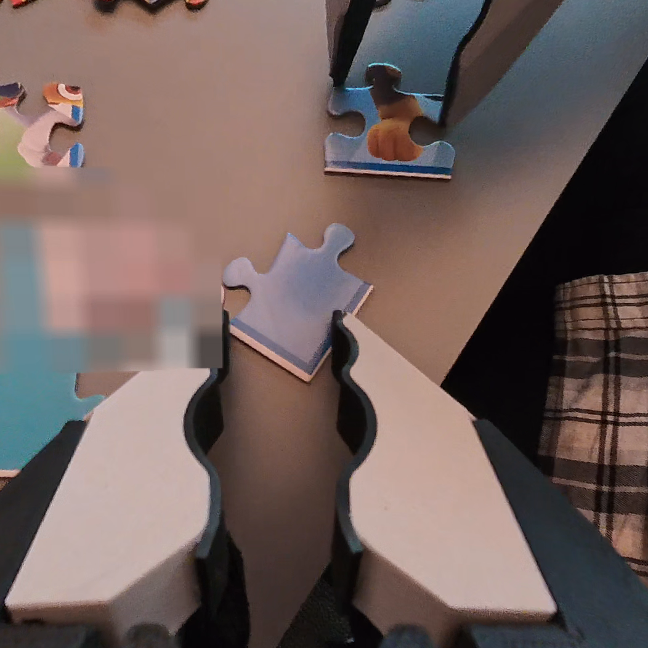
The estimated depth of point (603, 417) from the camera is 0.26 m.
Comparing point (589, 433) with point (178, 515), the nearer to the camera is point (178, 515).
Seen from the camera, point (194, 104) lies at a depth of 0.18 m.
